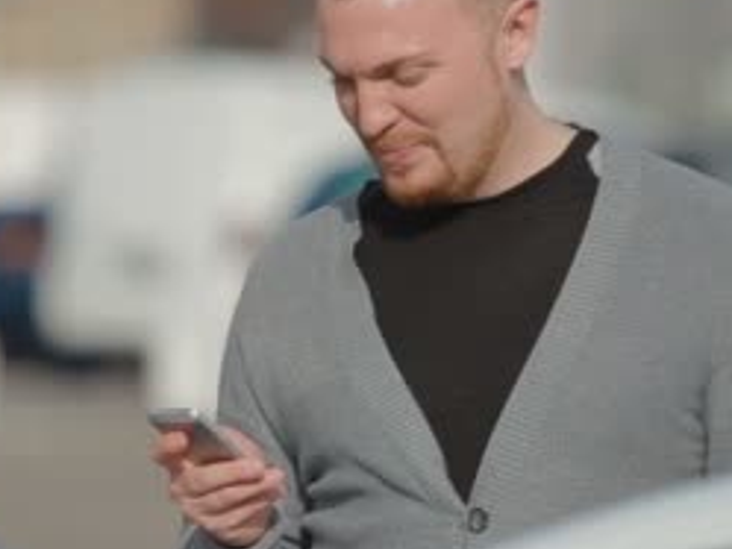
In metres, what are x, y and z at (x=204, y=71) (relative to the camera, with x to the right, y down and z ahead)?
(-1.04, -1.31, 25.54)

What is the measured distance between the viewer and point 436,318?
4.01m

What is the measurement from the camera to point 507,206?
4069mm

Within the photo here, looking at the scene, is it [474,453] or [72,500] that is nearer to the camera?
[474,453]

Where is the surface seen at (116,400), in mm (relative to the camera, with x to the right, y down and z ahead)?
(-1594, 807, 25317)

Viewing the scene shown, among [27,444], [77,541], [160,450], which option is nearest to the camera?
[160,450]

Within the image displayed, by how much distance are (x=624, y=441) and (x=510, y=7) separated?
48 centimetres

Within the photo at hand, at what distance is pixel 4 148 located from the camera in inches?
2214

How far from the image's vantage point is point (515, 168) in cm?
408

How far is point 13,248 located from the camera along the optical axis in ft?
94.3

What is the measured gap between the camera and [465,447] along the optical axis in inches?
157

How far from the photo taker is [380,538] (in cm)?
400

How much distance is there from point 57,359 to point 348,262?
25.0 m

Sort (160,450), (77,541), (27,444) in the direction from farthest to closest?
(27,444), (77,541), (160,450)

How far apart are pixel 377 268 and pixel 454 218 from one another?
94 millimetres

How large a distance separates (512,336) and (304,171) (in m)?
20.6

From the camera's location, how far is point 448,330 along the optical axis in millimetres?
4002

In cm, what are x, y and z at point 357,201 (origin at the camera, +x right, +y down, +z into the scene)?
(-1, -8, 419)

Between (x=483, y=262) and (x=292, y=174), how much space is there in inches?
808

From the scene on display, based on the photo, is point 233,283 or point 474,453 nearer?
point 474,453

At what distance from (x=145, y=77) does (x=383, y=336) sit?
72.4ft

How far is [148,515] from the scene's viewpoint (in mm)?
17117
